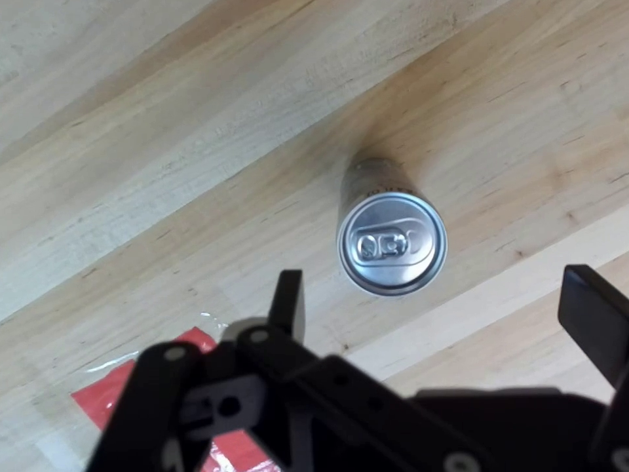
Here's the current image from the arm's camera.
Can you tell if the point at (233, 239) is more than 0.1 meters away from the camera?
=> Yes.
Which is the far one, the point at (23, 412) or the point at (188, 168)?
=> The point at (23, 412) is more distant.
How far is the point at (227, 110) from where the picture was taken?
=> 0.321 meters, roughly.
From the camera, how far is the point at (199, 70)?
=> Its depth is about 0.316 meters.
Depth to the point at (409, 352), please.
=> 0.356 meters or so.
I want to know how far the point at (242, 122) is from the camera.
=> The depth is 0.322 meters.
